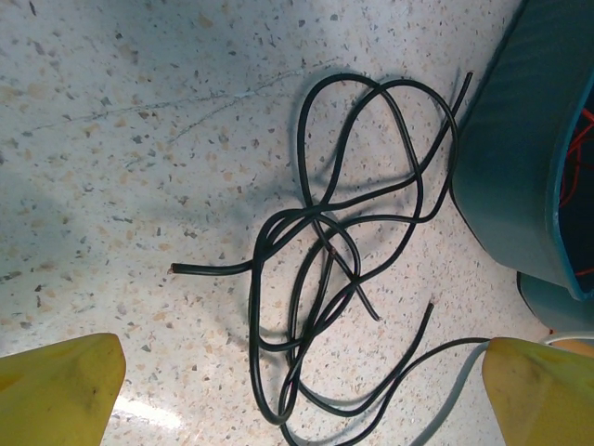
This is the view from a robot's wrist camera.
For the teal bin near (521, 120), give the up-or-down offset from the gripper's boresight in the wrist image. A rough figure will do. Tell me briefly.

Target offset 34mm up.

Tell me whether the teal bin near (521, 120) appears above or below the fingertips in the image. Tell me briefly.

In the image, the teal bin near (521, 120) is above the fingertips.

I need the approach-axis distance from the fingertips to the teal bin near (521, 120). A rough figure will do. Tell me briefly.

It's 133mm.

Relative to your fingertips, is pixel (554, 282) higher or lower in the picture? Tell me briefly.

Pixel (554, 282) is higher in the picture.

